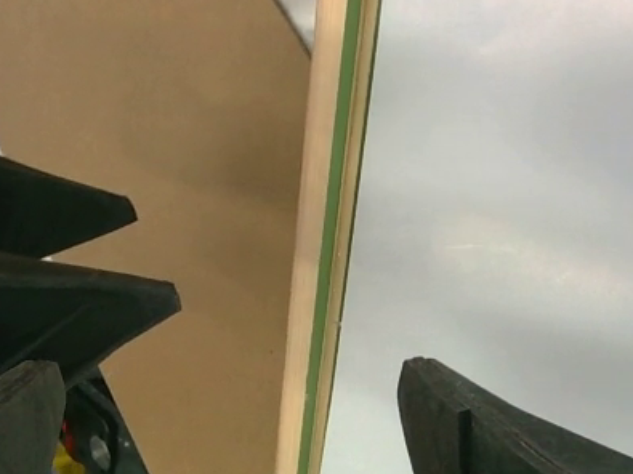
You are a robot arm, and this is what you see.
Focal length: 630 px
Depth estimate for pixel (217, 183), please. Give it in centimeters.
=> 34.6 cm.
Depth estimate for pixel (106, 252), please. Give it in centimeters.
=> 43.9 cm.
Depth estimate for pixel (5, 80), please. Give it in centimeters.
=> 49.4 cm.
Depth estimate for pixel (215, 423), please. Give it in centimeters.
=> 38.7 cm.
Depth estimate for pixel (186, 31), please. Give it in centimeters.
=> 34.0 cm.
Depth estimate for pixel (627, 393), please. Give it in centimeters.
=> 22.4 cm.
